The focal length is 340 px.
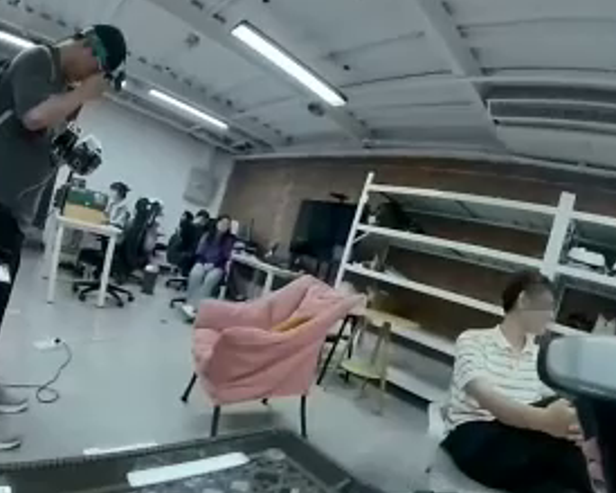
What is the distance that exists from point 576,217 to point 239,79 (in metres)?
4.33

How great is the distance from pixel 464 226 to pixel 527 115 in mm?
1293

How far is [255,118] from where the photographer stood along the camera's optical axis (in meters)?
5.96

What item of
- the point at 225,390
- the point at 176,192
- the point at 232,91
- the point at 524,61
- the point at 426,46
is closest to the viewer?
the point at 225,390

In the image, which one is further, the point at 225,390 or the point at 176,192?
the point at 176,192

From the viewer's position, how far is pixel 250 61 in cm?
373.2

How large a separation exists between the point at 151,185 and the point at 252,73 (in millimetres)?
2905

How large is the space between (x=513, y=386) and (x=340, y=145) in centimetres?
473.9

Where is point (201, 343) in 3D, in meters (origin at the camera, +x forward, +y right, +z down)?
(1.723, -0.547, 0.458)

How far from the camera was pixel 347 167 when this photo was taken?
5.02 m

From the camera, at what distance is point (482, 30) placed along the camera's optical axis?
2.19m

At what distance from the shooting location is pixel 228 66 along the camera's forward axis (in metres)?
4.34

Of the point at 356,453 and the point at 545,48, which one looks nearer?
the point at 356,453

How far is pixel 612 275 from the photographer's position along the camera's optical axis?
176.9cm

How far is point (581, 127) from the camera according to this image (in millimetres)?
2137

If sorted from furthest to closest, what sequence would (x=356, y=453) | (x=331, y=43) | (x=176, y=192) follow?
1. (x=176, y=192)
2. (x=331, y=43)
3. (x=356, y=453)

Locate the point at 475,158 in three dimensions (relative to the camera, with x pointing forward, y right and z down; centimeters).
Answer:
(348.8, 176.1, -104.7)

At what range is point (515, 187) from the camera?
120.54 inches

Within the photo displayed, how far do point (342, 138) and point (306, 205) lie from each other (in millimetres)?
1410

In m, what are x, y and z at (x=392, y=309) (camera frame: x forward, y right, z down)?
(3.354, 0.832, 0.626)

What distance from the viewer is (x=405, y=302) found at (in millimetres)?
3460

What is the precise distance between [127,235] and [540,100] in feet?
14.99

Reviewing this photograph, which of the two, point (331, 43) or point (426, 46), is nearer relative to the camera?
point (426, 46)
